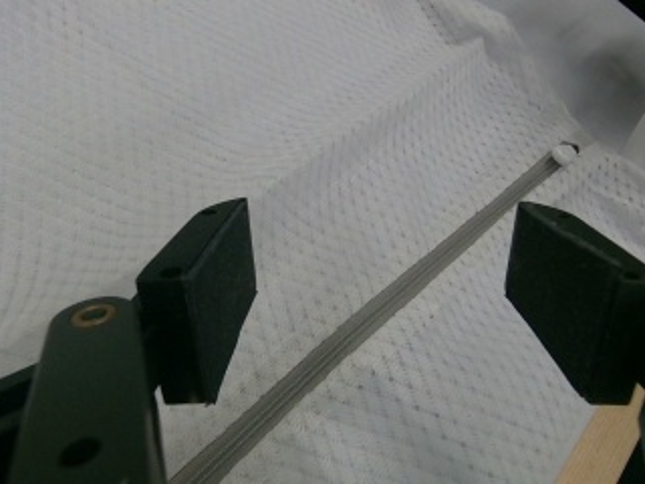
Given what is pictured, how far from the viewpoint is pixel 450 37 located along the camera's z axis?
0.26m

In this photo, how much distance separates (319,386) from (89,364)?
0.10m

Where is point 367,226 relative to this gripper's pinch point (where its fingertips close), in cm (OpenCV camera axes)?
(0.2, -1.3, 7.9)

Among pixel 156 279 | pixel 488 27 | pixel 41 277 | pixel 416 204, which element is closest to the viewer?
pixel 156 279

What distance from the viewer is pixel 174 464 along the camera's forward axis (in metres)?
0.14

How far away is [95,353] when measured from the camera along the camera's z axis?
0.217ft

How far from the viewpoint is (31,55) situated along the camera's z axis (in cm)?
19.3

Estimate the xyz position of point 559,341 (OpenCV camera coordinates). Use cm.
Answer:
(4.9, 2.1, 8.7)

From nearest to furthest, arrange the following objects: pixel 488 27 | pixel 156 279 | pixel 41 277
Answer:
1. pixel 156 279
2. pixel 41 277
3. pixel 488 27

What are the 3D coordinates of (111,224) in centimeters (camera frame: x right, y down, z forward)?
(-7.8, -0.6, 16.8)

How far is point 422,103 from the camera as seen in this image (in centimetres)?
22.7

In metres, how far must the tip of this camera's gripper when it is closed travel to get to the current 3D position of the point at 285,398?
0.07

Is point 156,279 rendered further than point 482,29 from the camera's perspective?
No

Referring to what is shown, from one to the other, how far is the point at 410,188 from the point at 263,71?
9.4 centimetres

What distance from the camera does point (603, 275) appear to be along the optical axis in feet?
0.25

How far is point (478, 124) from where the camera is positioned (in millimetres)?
235

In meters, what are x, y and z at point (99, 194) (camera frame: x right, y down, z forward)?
(-0.085, -0.018, 0.172)

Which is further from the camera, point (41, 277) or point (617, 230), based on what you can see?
point (617, 230)

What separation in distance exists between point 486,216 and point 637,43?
0.781 ft

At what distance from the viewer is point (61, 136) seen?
0.589 feet

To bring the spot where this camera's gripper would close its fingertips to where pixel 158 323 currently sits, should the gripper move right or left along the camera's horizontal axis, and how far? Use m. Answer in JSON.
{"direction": "left", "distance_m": 0.047}

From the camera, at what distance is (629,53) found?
0.31 m

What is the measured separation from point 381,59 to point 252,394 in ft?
0.61

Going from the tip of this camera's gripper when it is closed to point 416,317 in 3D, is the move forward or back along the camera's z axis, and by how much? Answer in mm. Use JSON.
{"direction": "forward", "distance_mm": 65}

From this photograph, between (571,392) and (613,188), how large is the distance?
4.59 inches

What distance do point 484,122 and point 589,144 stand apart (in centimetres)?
6.4

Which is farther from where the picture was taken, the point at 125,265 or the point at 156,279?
the point at 125,265
